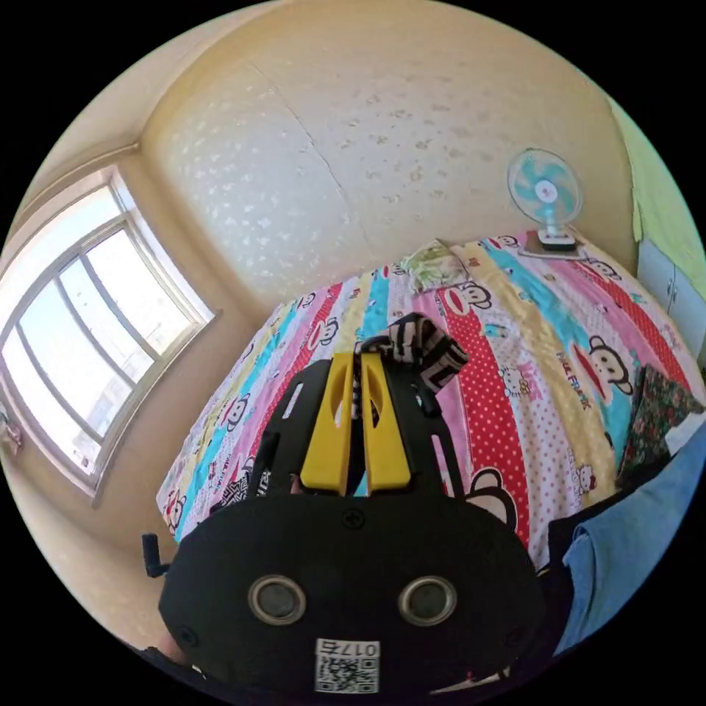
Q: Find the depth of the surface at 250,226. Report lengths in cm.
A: 115.2
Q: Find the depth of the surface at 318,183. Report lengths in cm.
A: 88.8
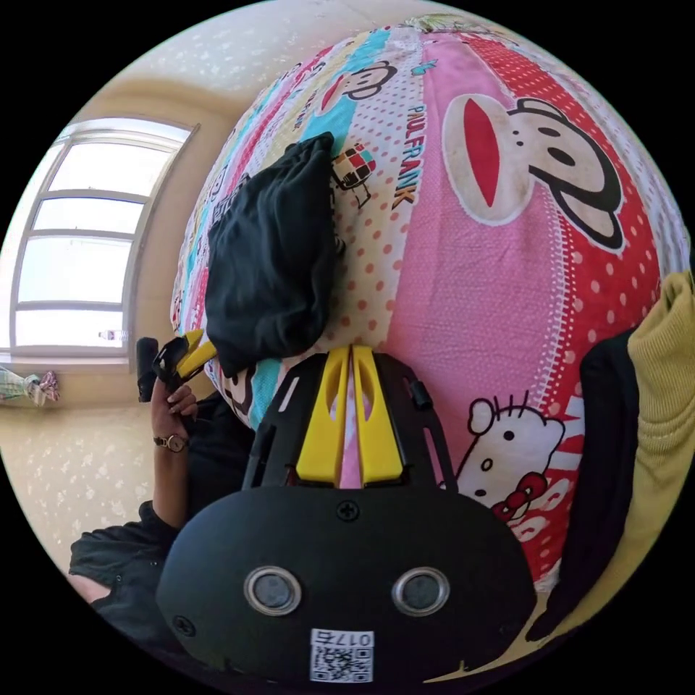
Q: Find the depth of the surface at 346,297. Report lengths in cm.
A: 16.3
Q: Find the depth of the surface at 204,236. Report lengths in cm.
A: 51.0
